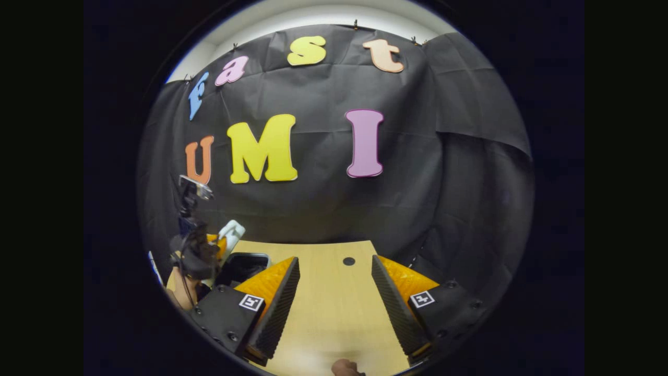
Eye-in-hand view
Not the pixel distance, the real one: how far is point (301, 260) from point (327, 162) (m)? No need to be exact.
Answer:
0.49 meters
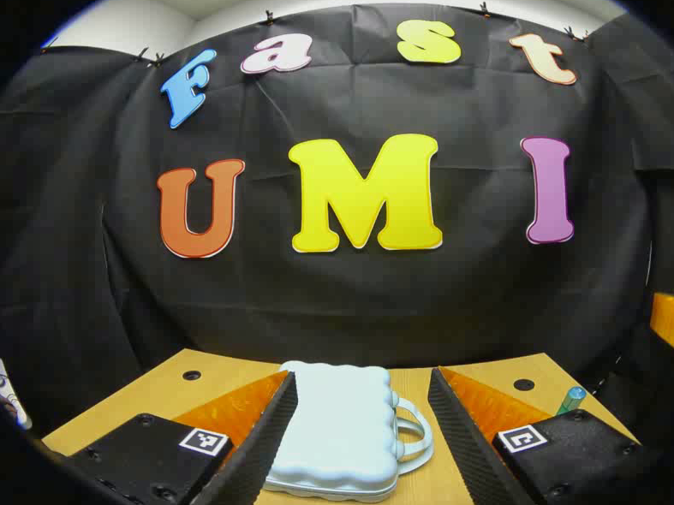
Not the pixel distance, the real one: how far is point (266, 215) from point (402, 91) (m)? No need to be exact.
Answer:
0.48 meters
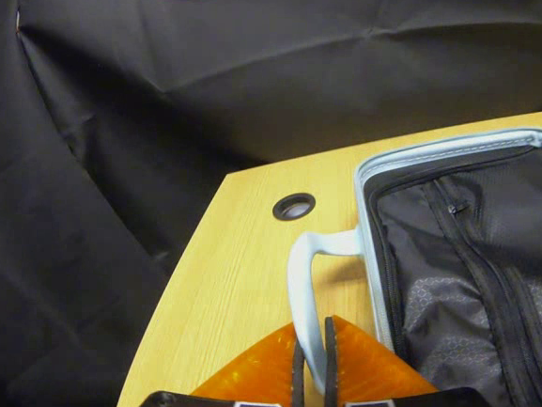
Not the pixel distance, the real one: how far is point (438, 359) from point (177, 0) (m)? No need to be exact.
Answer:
0.53 meters
